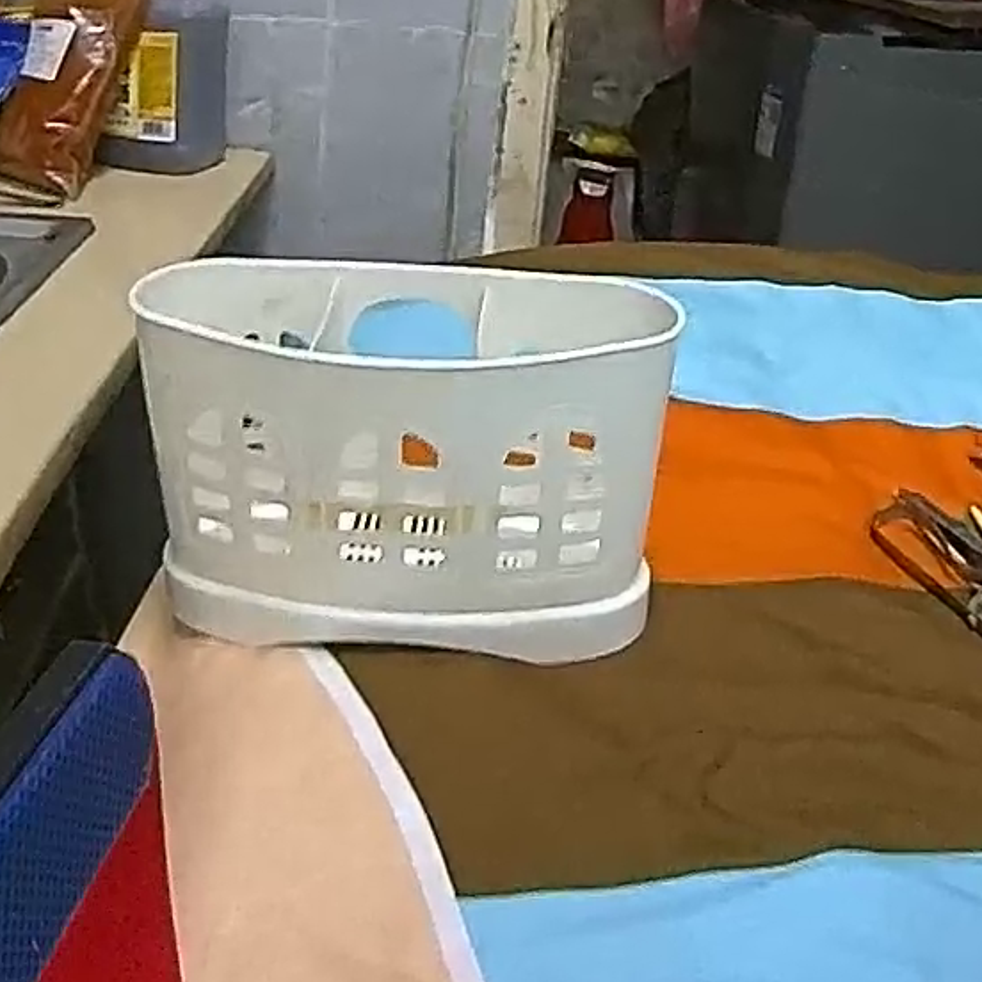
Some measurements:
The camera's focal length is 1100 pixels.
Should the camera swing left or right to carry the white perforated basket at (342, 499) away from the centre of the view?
Right.
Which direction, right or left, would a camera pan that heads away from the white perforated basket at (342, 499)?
Right.
